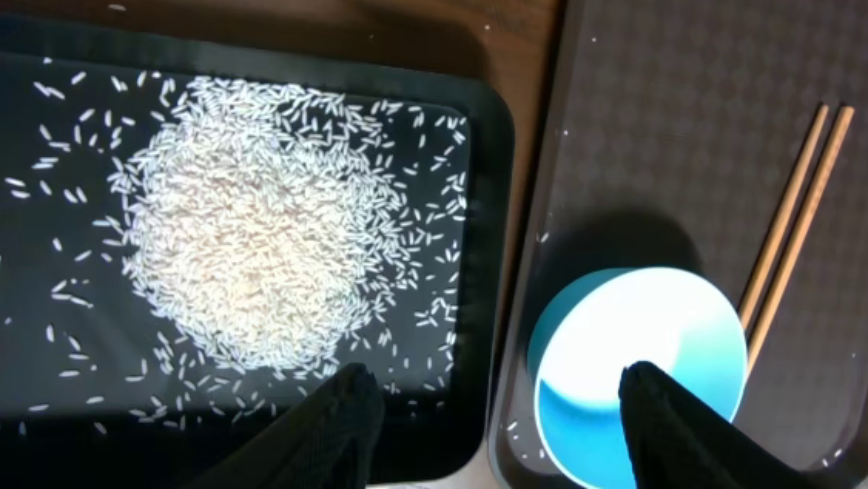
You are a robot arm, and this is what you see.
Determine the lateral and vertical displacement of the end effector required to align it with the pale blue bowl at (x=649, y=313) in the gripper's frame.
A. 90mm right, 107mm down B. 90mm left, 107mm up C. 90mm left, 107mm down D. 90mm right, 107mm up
A
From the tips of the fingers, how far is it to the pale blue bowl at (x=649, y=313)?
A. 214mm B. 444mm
A
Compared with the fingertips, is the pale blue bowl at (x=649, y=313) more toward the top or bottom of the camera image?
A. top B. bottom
A
